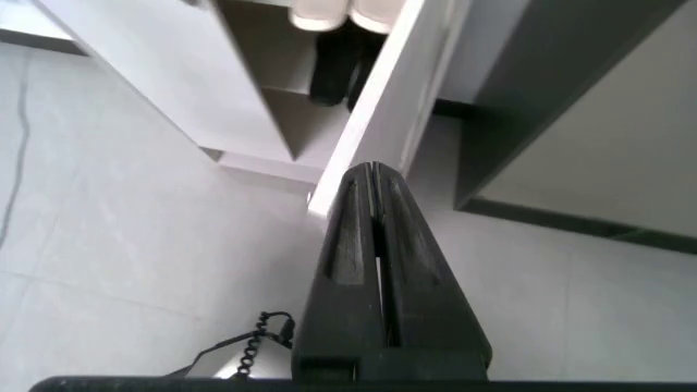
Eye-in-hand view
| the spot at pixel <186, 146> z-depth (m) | 1.189 |
